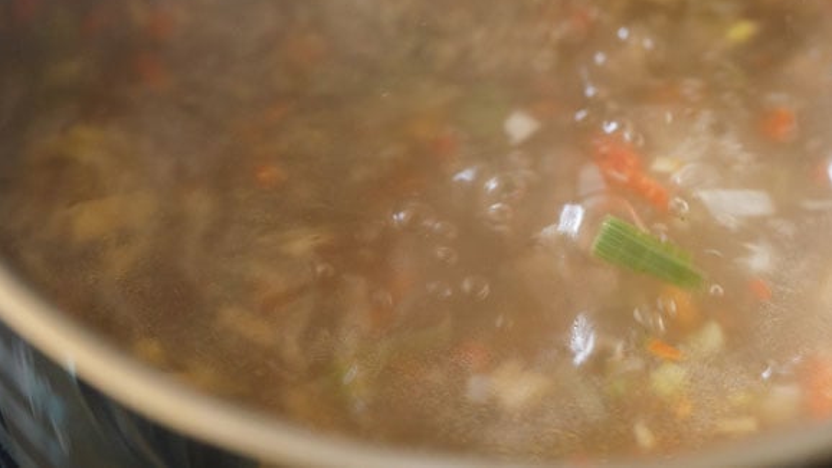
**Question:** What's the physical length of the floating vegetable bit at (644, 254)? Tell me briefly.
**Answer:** About 0.9 inches.

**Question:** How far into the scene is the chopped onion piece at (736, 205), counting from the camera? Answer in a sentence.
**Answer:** Its depth is about 16.1 inches.

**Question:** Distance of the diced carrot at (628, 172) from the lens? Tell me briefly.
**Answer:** Somewhere near 16.3 inches.

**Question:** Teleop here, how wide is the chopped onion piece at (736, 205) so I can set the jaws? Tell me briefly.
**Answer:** 0.3 inches wide.

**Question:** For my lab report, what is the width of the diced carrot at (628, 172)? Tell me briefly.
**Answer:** Close to 0.3 inches.

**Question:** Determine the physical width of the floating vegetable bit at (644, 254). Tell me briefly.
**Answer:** Approximately 0.3 inches.

